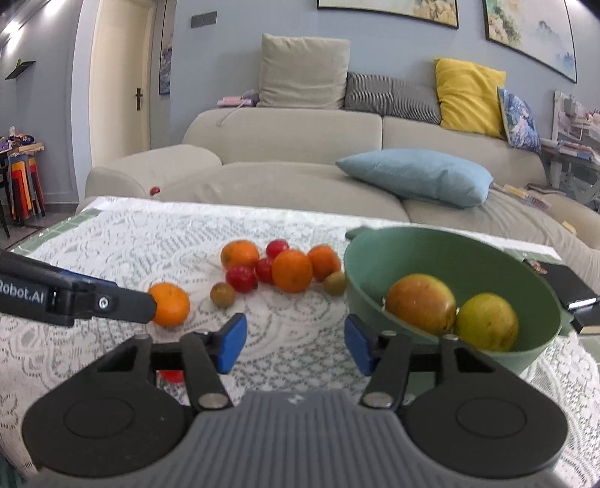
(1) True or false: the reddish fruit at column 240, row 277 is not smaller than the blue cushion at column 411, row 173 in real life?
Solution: false
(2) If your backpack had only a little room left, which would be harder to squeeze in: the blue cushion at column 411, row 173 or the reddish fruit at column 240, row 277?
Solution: the blue cushion
